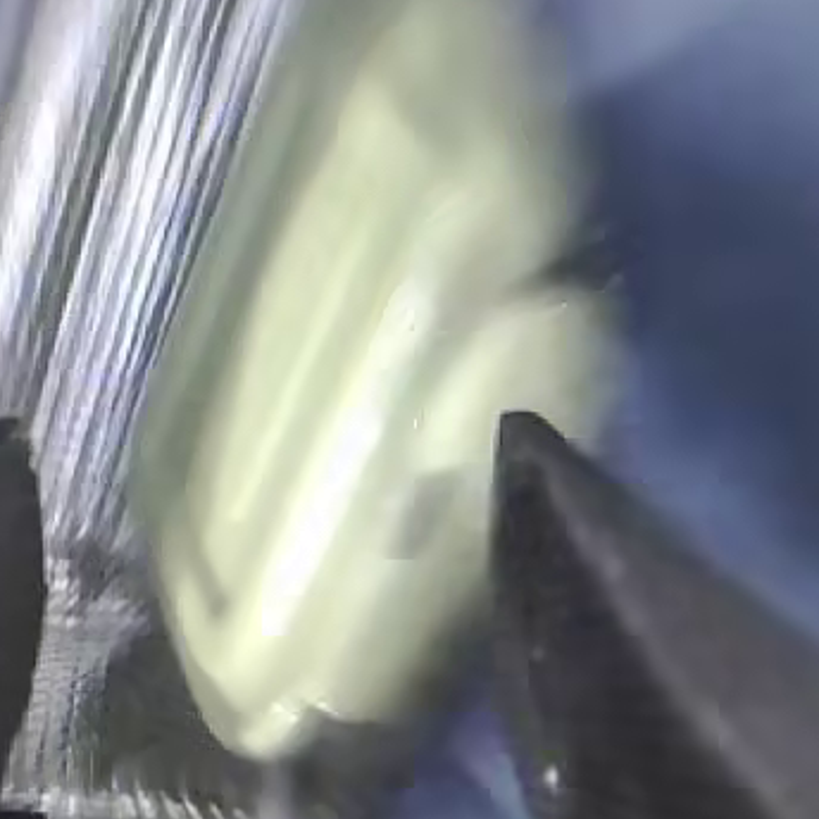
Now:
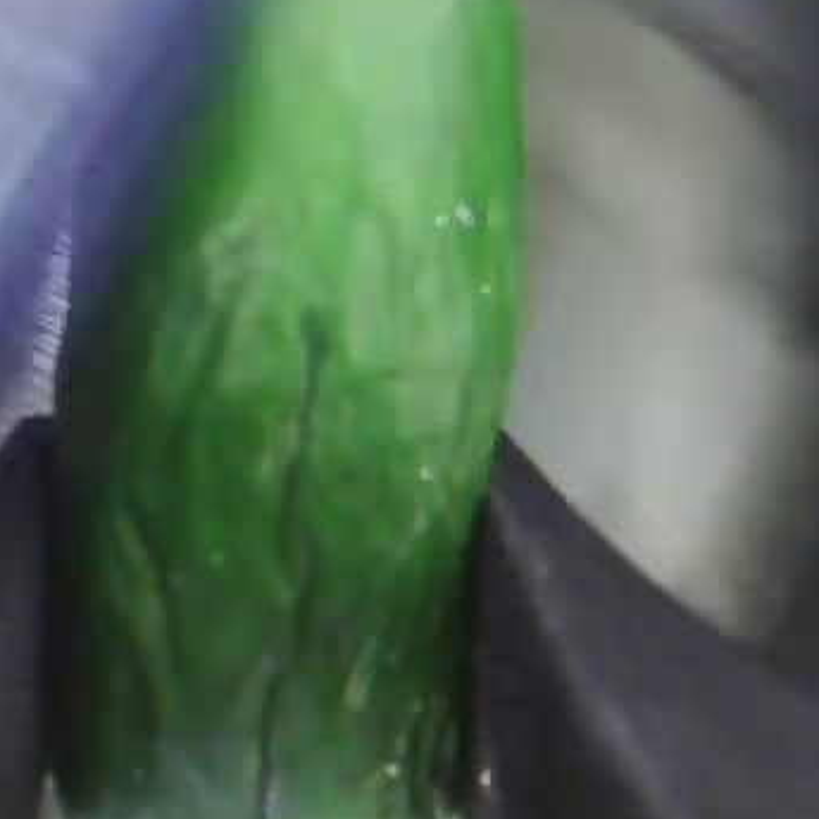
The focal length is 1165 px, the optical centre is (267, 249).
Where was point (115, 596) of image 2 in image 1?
moved
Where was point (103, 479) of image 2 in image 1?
moved
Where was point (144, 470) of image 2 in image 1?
moved
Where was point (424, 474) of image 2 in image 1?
moved
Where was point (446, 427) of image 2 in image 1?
moved
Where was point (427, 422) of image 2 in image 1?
moved
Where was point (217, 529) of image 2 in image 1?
moved
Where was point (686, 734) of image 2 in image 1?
on the gripper
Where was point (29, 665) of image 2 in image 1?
on the gripper
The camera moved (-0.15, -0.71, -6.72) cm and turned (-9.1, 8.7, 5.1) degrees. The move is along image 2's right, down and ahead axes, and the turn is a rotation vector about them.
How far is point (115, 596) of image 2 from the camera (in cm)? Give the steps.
Same point in image 1: it moved, so can't triangulate
Depth ≈ 8.8 cm
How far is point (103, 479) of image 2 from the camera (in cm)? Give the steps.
Same point in image 1: it moved, so can't triangulate
Depth ≈ 8.7 cm
